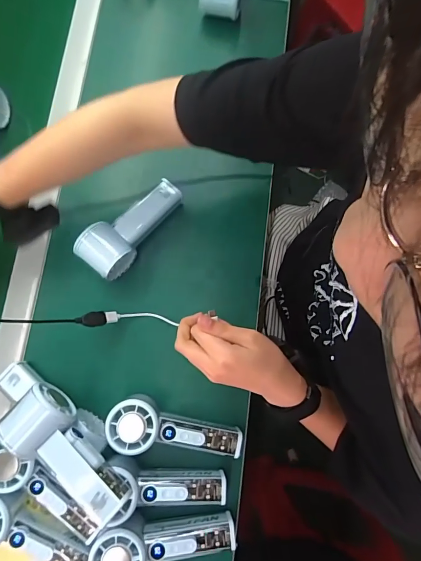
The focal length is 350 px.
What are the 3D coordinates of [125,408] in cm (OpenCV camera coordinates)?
(-9.4, 14.2, 38.9)

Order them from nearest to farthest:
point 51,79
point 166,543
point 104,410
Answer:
point 166,543
point 104,410
point 51,79

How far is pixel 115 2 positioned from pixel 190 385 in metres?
0.654

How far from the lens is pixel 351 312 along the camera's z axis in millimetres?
342

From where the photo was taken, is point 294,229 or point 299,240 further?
point 294,229

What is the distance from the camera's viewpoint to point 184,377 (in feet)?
1.527

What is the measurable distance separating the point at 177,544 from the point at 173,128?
1.429 ft

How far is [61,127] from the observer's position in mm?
356

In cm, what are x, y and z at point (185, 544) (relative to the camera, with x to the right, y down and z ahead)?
(-2.7, 28.4, 37.7)

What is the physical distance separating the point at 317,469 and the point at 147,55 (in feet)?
3.762

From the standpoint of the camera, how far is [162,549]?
0.375 metres

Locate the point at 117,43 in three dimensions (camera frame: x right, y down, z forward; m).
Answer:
(-0.181, -0.460, 0.681)

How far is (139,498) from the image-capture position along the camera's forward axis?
0.384m

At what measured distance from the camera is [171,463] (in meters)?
0.428

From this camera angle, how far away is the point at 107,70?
73.2cm

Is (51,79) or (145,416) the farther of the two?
(51,79)

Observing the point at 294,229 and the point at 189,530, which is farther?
the point at 294,229

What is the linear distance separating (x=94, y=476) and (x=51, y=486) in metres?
0.076

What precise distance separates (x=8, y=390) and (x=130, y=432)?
161 millimetres

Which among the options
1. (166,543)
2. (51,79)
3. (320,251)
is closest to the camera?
(166,543)

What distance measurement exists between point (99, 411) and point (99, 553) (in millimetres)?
144

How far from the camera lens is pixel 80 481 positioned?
0.350m

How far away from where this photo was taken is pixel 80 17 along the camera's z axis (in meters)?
0.761
